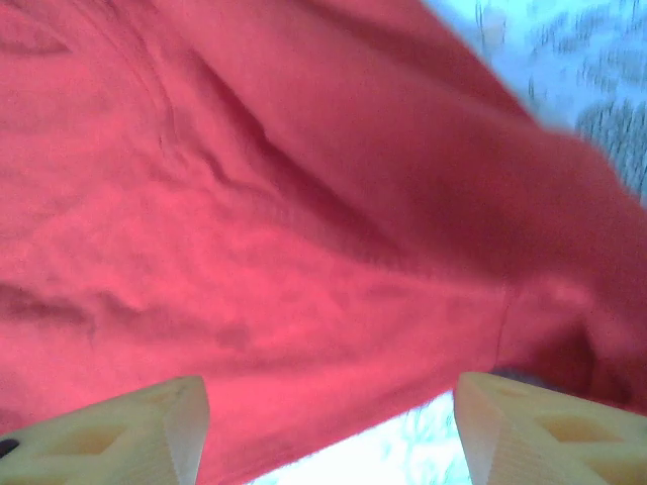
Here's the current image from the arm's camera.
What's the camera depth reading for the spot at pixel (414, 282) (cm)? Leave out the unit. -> 17.3
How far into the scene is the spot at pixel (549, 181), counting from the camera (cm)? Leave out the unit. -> 16.5
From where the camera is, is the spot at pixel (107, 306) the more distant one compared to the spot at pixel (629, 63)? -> yes
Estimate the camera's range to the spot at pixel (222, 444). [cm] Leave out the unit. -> 18.6
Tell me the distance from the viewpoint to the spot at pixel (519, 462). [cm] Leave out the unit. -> 6.5
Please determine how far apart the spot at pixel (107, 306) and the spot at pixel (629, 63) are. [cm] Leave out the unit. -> 25.9
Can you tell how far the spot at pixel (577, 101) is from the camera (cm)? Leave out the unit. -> 16.4
